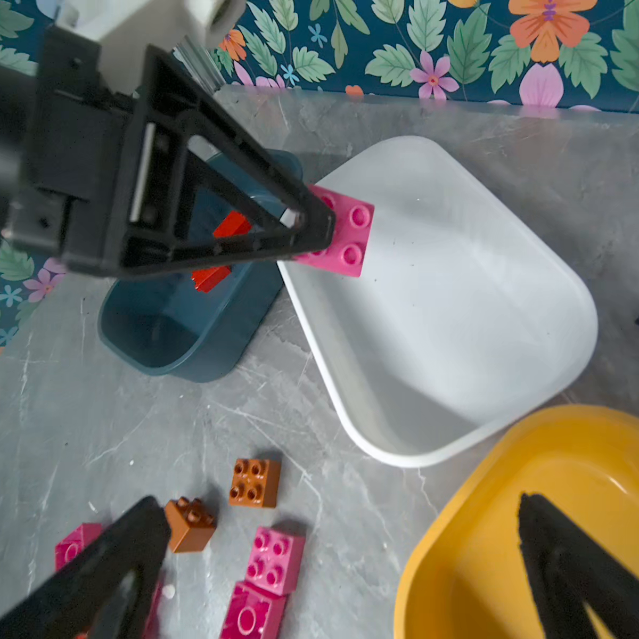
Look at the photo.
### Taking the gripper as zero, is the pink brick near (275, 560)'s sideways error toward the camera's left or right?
left

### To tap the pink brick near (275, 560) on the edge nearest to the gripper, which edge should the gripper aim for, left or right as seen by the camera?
right

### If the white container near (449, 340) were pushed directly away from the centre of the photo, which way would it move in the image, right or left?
right

